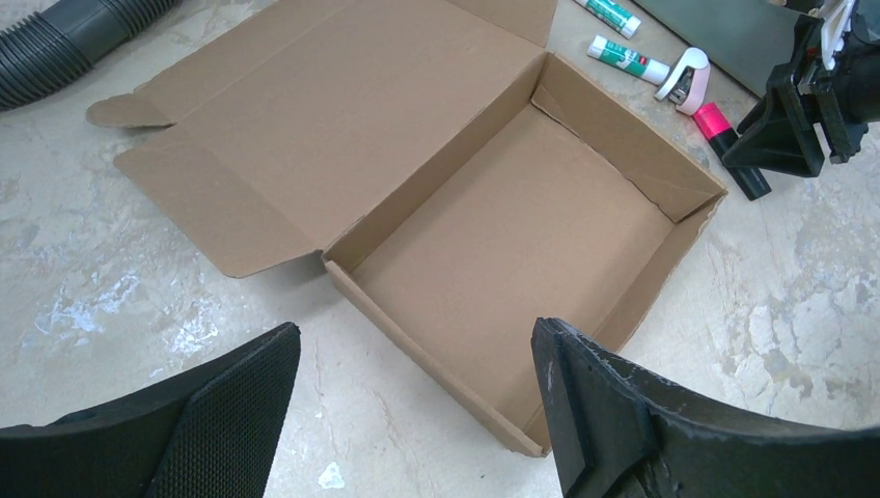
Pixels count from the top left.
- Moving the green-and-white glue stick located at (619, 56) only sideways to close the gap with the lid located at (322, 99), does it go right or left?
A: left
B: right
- A
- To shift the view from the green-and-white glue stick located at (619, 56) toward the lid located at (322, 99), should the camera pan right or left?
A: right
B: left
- B
